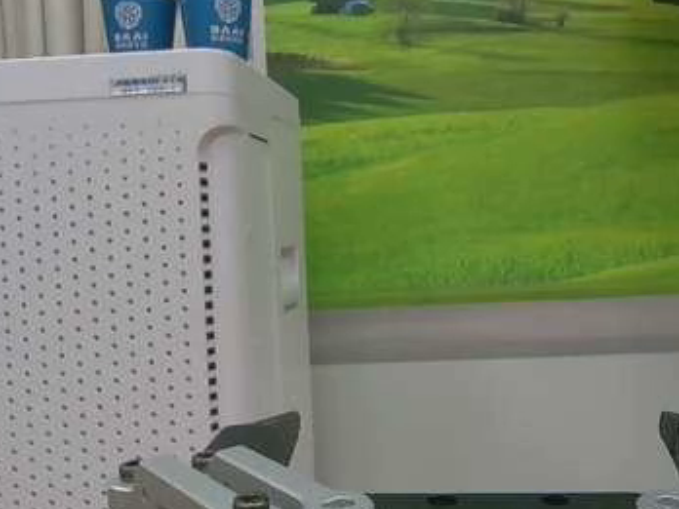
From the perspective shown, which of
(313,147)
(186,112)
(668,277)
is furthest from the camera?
(313,147)

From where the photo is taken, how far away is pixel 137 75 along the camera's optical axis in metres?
0.72

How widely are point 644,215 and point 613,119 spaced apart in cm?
14.8

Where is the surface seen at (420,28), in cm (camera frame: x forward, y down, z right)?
(114.2, -33.8, 12.2)

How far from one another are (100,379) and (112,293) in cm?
8.0

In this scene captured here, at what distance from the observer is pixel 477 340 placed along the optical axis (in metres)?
1.14

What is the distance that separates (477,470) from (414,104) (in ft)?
1.84

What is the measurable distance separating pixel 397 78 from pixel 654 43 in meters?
0.38

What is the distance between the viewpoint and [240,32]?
84.1cm

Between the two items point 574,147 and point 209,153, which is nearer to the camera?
point 209,153

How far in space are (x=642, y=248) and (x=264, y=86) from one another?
612 mm

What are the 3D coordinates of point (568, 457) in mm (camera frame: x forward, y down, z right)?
(1121, 306, 344)

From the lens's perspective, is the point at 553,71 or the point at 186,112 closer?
the point at 186,112

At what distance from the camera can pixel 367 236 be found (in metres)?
1.17

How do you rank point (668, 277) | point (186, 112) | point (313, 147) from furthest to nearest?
1. point (313, 147)
2. point (668, 277)
3. point (186, 112)

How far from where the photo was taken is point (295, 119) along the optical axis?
961 mm

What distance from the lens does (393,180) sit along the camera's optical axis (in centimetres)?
115.7

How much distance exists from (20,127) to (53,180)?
57mm

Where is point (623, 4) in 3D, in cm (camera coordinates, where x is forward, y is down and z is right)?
(108.0, -36.7, 41.5)

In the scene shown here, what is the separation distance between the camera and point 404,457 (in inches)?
46.08

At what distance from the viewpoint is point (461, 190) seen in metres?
1.14

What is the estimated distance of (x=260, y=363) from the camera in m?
0.77
